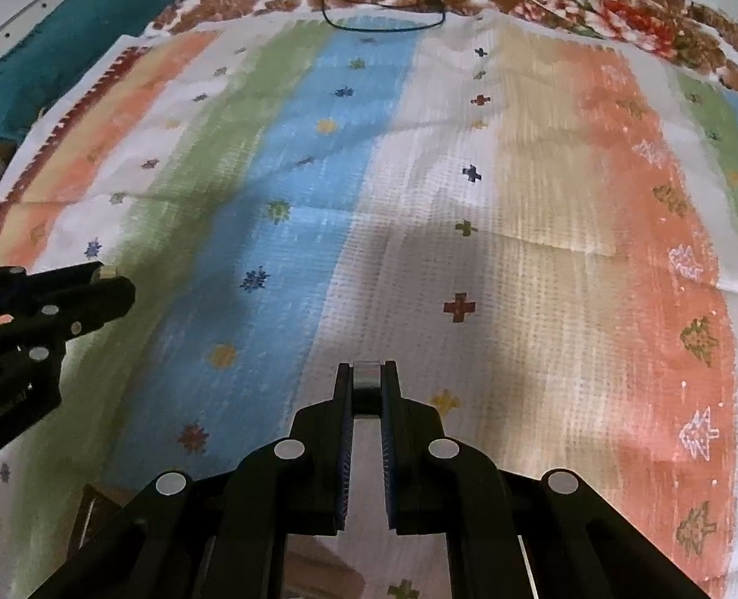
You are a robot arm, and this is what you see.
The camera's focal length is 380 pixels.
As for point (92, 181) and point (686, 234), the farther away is point (92, 181).
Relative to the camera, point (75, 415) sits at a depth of 0.214 metres.
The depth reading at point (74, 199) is 0.337 metres.
